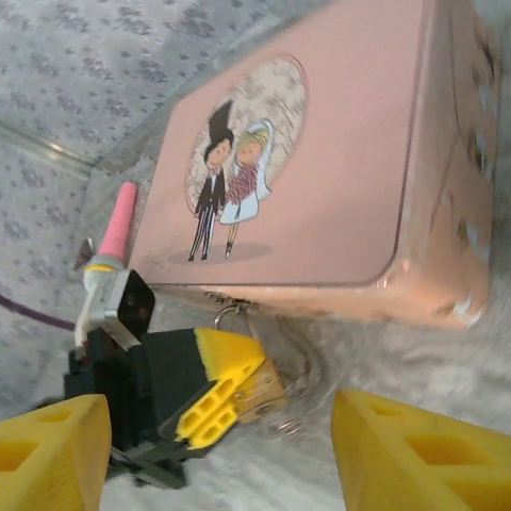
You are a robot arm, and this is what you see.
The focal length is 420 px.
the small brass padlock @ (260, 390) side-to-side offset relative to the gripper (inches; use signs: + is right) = 1
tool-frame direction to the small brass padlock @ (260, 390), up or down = down
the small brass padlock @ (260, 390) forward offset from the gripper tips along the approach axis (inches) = 4
